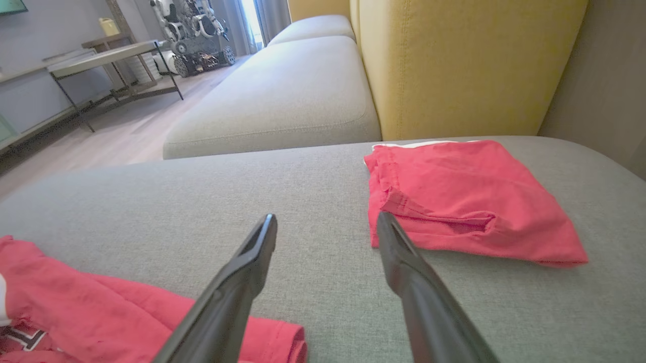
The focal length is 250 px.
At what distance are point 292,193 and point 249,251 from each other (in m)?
0.22

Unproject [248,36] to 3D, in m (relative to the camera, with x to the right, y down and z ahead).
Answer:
(-0.977, -2.143, 3.175)

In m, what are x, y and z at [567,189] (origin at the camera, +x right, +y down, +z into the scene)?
(0.267, -0.012, 0.263)

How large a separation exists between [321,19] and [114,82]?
2068 mm

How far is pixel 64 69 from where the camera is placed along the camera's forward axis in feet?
5.01

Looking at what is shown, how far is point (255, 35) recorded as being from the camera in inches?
126.01

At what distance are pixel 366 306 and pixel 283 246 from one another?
9.5 centimetres

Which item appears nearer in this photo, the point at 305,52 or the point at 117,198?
the point at 117,198

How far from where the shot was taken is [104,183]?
41.0cm

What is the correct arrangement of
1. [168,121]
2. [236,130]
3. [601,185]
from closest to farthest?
[601,185]
[236,130]
[168,121]

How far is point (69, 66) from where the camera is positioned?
4.993 feet

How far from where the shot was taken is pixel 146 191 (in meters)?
0.36

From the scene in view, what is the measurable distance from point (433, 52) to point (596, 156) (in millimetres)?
277

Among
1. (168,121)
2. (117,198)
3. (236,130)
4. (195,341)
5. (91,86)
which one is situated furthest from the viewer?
(91,86)

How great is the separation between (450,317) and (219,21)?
12.101 ft

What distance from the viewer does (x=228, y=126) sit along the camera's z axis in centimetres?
59.8

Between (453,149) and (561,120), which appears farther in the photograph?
(561,120)

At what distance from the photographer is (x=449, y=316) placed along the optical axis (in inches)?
2.47

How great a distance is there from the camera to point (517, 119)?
1.534ft

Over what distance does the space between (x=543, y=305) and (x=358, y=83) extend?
0.68m

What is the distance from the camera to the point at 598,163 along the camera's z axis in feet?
0.99

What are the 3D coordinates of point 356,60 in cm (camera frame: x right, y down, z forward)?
(12.6, -53.8, 94.1)

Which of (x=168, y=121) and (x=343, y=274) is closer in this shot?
(x=343, y=274)
